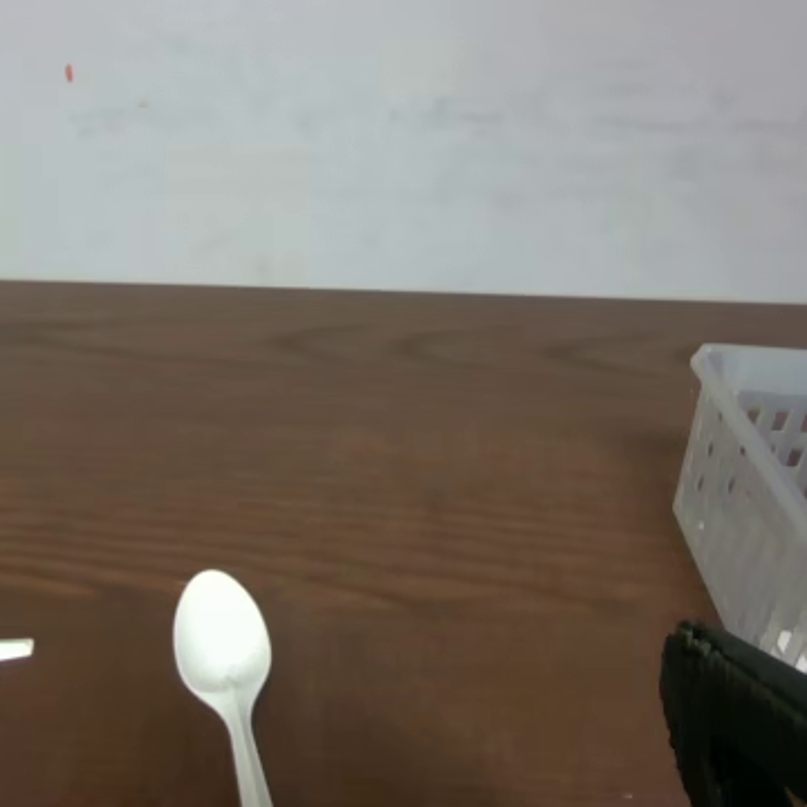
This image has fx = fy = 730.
In 3D, how far are the fingertips from the white spoon located at (x=223, y=637) in millimeters? No need to be exact. Answer: The gap is 207 millimeters.
Looking through the gripper camera, what's the vertical distance between the gripper's aim line and the handle located at (x=243, y=731) in millimeters? No need to be exact. Answer: Looks like 148 millimeters down.
how far do I still have to push forward to be even with the handle located at (x=243, y=731)
[millimeters] No need to be exact. Answer: Around 111 millimeters forward.
left shift needed to align gripper with the handle located at (x=243, y=731)? Yes or no? Answer: Yes
